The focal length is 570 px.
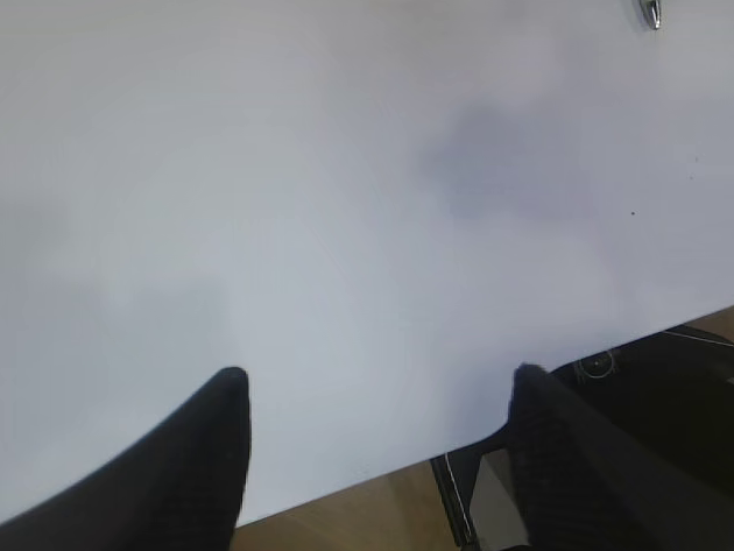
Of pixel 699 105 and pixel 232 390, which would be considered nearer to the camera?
pixel 232 390

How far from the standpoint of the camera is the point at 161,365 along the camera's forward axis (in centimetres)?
35.1

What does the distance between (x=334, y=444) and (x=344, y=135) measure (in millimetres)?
186

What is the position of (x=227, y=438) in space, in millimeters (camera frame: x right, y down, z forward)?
(-25, 29, 104)

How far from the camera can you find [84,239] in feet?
1.170

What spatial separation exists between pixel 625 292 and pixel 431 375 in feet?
0.406

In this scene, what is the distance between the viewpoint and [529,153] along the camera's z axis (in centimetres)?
34.6

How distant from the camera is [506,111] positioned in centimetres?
34.8

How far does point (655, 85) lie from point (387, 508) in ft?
3.247

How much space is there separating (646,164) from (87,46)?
1.159 feet

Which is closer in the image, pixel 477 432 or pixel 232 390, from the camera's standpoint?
pixel 232 390

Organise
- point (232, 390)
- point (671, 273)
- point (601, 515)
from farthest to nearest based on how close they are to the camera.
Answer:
1. point (671, 273)
2. point (232, 390)
3. point (601, 515)

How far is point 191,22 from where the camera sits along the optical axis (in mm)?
360

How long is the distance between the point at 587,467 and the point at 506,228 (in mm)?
272

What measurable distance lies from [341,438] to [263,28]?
25.7cm

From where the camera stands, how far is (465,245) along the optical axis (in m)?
0.345

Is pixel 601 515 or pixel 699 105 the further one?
pixel 699 105

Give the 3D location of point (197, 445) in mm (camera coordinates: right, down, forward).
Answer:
(-26, 26, 89)

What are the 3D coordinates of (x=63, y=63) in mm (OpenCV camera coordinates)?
(-192, -134, 363)

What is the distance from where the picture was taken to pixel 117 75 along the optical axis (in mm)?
361

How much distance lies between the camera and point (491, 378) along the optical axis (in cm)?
34.1

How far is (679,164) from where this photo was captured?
13.46 inches

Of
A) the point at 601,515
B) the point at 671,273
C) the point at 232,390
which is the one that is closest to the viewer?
the point at 601,515
